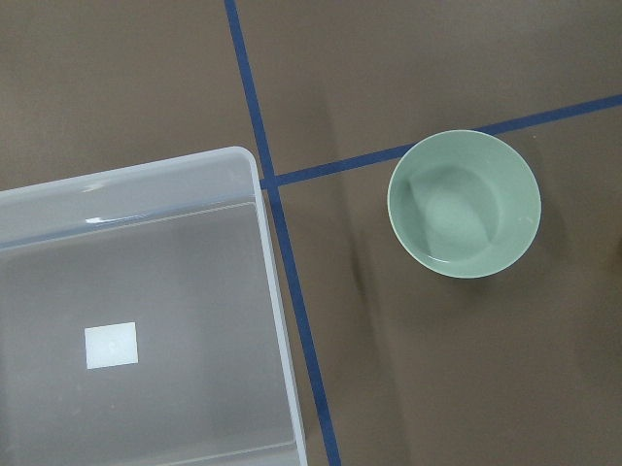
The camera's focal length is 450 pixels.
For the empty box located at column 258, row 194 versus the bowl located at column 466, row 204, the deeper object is the bowl.
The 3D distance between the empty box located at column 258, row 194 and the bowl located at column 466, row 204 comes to 0.20 m.
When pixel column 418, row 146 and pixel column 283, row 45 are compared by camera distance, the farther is pixel column 283, row 45.
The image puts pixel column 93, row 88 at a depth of 0.43 m.
